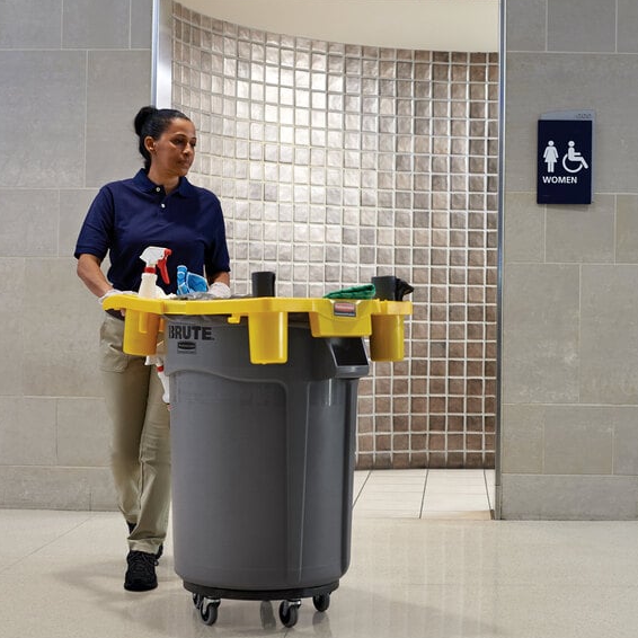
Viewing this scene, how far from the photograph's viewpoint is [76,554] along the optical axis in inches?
144

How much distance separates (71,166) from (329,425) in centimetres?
224

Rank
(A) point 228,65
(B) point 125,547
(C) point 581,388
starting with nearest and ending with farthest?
1. (B) point 125,547
2. (C) point 581,388
3. (A) point 228,65

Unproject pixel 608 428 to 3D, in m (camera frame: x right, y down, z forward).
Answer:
(1.19, 0.45, 4.42)

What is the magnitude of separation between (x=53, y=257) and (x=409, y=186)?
2453 mm

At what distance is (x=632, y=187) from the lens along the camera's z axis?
4441mm

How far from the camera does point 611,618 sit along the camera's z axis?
287 centimetres

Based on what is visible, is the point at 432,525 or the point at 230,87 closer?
the point at 432,525

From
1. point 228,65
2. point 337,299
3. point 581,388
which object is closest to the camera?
point 337,299

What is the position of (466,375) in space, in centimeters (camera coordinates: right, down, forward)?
(86, 33, 633)

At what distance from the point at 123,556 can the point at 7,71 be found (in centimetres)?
213

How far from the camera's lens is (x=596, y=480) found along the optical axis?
14.5 ft

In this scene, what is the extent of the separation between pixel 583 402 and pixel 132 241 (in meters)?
2.11

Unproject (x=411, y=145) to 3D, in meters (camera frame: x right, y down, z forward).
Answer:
(0.54, -1.00, 6.23)

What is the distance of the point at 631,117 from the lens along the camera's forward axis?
4.44m

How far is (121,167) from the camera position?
176 inches

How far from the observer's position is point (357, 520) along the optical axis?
4.41 metres

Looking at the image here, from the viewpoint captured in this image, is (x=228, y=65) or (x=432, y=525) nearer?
(x=432, y=525)

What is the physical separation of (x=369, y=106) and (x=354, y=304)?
12.2 ft

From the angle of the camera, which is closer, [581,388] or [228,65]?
[581,388]

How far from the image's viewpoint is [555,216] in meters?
4.44

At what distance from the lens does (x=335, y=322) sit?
2601 mm

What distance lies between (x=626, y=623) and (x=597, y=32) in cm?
259
